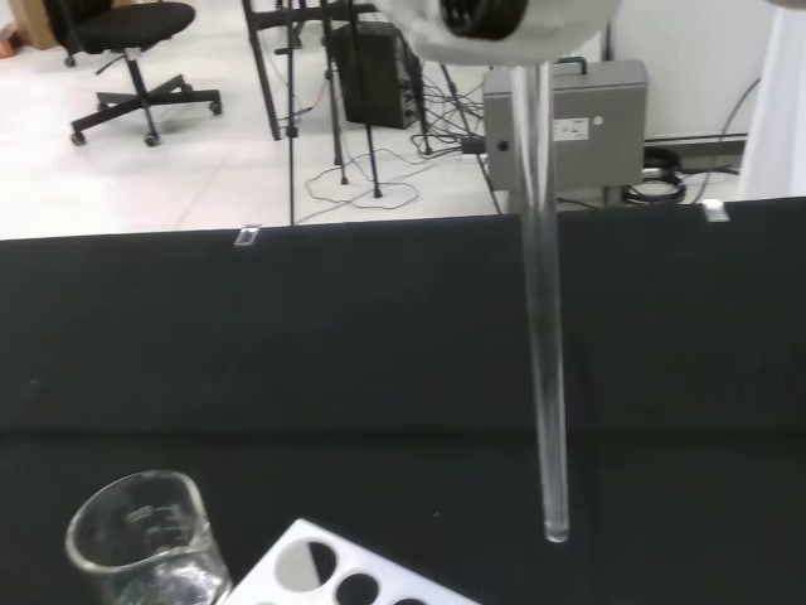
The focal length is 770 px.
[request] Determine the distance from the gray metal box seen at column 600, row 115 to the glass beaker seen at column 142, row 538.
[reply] ~193.9 cm
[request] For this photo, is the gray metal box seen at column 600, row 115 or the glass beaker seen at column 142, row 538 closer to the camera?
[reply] the glass beaker
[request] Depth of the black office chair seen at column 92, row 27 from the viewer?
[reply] ~311.2 cm
